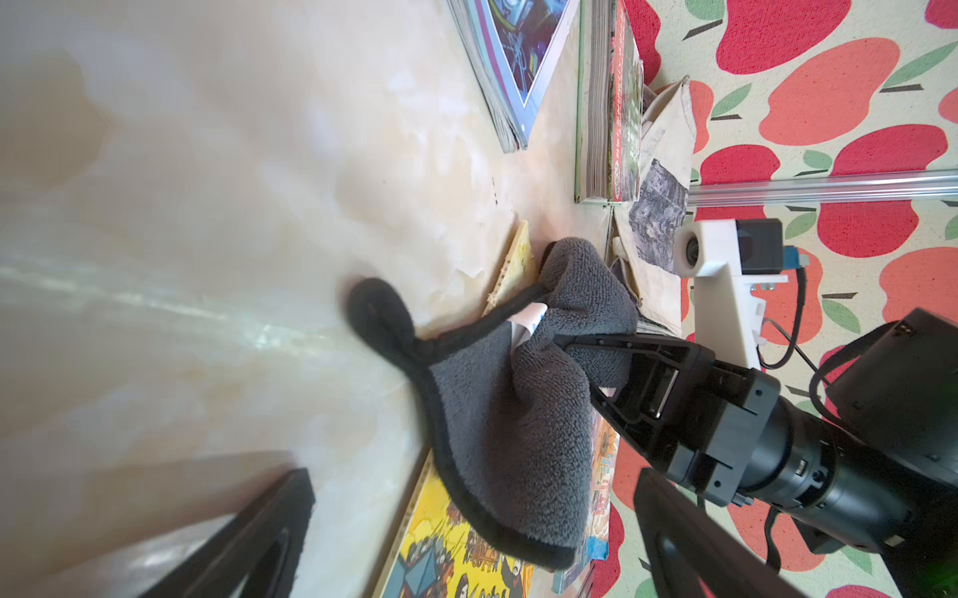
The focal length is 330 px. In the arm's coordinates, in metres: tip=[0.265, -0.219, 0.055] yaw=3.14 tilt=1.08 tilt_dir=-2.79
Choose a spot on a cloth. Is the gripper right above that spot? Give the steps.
Cloth: at (474, 389)
Spot straight below the gripper: (366, 438)
Error right in the picture ~ 0.052 m
Error up in the picture ~ -0.001 m
Picture right, in the arm's axes = (cos(yaw), sin(yaw)) = (cos(3.14), sin(3.14)) = (-1.000, 0.002)
Picture up, in the arm's axes = (-sin(yaw), cos(yaw)) = (-0.002, -1.000)
Move = error right * picture right + error up * picture up = 0.052 * (-1.000, 0.002) + (-0.001) * (-0.002, -1.000) = (-0.052, 0.001) m
Target = tip + move = (0.265, -0.219) + (-0.052, 0.001) = (0.213, -0.218) m
Length of the move = sqrt((-0.052)**2 + 0.001**2) = 0.052 m
Lined up (within 0.02 m)? 0.052 >= 0.02, so no
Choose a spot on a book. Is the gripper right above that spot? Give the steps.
Book: at (514, 34)
Spot straight below the gripper: (366, 438)
Error right in the picture ~ 0.103 m
Error up in the picture ~ 0.163 m
Picture right, in the arm's axes = (cos(yaw), sin(yaw)) = (cos(3.14), sin(3.14)) = (-1.000, 0.002)
Picture up, in the arm's axes = (-sin(yaw), cos(yaw)) = (-0.002, -1.000)
Move = error right * picture right + error up * picture up = 0.103 * (-1.000, 0.002) + 0.163 * (-0.002, -1.000) = (-0.103, -0.163) m
Target = tip + move = (0.265, -0.219) + (-0.103, -0.163) = (0.162, -0.382) m
Length of the move = sqrt((-0.103)**2 + (-0.163)**2) = 0.193 m
Lined up (within 0.02 m)? 0.193 >= 0.02, so no
